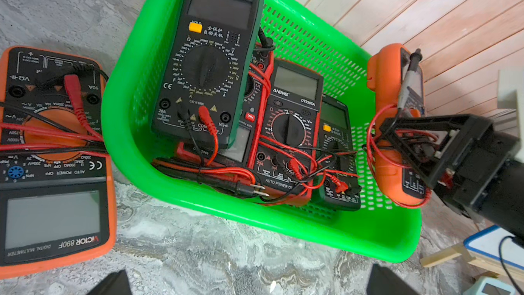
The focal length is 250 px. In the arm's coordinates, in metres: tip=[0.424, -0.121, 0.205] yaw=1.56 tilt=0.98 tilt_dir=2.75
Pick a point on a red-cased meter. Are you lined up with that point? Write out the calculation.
Red-cased meter: at (288, 122)
Spot straight below the gripper: (153, 263)
Offset right in the image ≈ 0.135 m
Offset up in the image ≈ 0.151 m
Image right, in the arm's axes = (cos(yaw), sin(yaw)) = (cos(1.56), sin(1.56)) = (0.011, 1.000)
Image up, in the arm's axes = (-sin(yaw), cos(yaw)) = (-1.000, 0.011)
Move = offset right × image right + offset up × image up = 0.135 × (0.011, 1.000) + 0.151 × (-1.000, 0.011) = (-0.150, 0.137) m
Goal = tip + move = (0.424, -0.121) + (-0.150, 0.137) = (0.274, 0.016) m
Length of the move = √((-0.150)² + 0.137²) = 0.203 m
Lined up (within 0.02 m)? 0.203 ≥ 0.02, so no
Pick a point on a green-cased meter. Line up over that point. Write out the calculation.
Green-cased meter: at (206, 60)
Spot straight below the gripper: (153, 263)
Offset right in the image ≈ 0.008 m
Offset up in the image ≈ 0.165 m
Image right, in the arm's axes = (cos(yaw), sin(yaw)) = (cos(1.56), sin(1.56)) = (0.011, 1.000)
Image up, in the arm's axes = (-sin(yaw), cos(yaw)) = (-1.000, 0.011)
Move = offset right × image right + offset up × image up = 0.008 × (0.011, 1.000) + 0.165 × (-1.000, 0.011) = (-0.165, 0.010) m
Goal = tip + move = (0.424, -0.121) + (-0.165, 0.010) = (0.259, -0.111) m
Length of the move = √((-0.165)² + 0.010²) = 0.165 m
Lined up before the move (within 0.02 m)? 0.165 ≥ 0.02, so no
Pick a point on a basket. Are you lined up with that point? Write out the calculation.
Basket: at (285, 229)
Spot straight below the gripper: (153, 263)
Offset right in the image ≈ 0.087 m
Offset up in the image ≈ 0.026 m
Image right, in the arm's axes = (cos(yaw), sin(yaw)) = (cos(1.56), sin(1.56)) = (0.011, 1.000)
Image up, in the arm's axes = (-sin(yaw), cos(yaw)) = (-1.000, 0.011)
Move = offset right × image right + offset up × image up = 0.087 × (0.011, 1.000) + 0.026 × (-1.000, 0.011) = (-0.025, 0.087) m
Goal = tip + move = (0.424, -0.121) + (-0.025, 0.087) = (0.399, -0.034) m
Length of the move = √((-0.025)² + 0.087²) = 0.091 m
Lined up (within 0.02 m)? 0.091 ≥ 0.02, so no
